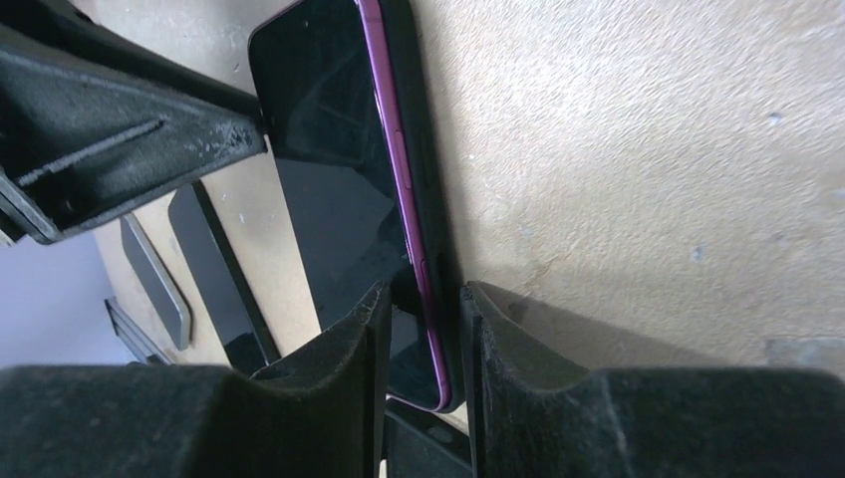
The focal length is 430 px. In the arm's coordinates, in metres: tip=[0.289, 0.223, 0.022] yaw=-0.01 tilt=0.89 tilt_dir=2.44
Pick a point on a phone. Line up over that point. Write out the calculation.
Phone: pixel (359, 179)
Spot straight below the gripper: (425, 290)
Offset right in the picture ≈ -0.025 m
Offset up in the picture ≈ 0.036 m
Picture right, in the arm's axes = (cos(yaw), sin(yaw)) = (cos(-0.01), sin(-0.01)) = (1.000, -0.010)
Picture up, in the arm's axes = (-sin(yaw), cos(yaw)) = (0.010, 1.000)
Move = offset right × picture right + offset up × picture up = -0.025 × (1.000, -0.010) + 0.036 × (0.010, 1.000) = (-0.025, 0.036) m
New position = tip + move = (0.289, 0.223) + (-0.025, 0.036) = (0.264, 0.259) m
Length of the move = √((-0.025)² + 0.036²) = 0.044 m
Lined up to begin with (within 0.02 m)? 0.044 ≥ 0.02, so no
